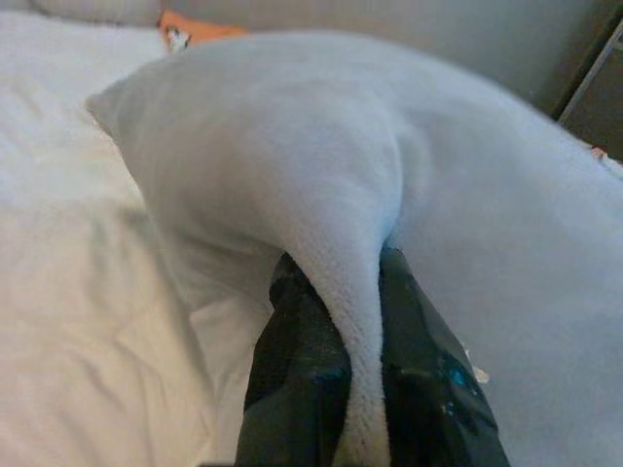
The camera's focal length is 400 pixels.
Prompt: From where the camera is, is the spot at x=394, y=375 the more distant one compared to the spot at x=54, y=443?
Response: No

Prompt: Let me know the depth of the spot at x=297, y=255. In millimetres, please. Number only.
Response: 69

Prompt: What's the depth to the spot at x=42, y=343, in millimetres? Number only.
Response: 261

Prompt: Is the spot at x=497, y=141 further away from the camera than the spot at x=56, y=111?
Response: No

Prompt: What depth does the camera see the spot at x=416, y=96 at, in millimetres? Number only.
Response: 139

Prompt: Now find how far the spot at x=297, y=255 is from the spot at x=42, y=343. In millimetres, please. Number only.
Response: 271

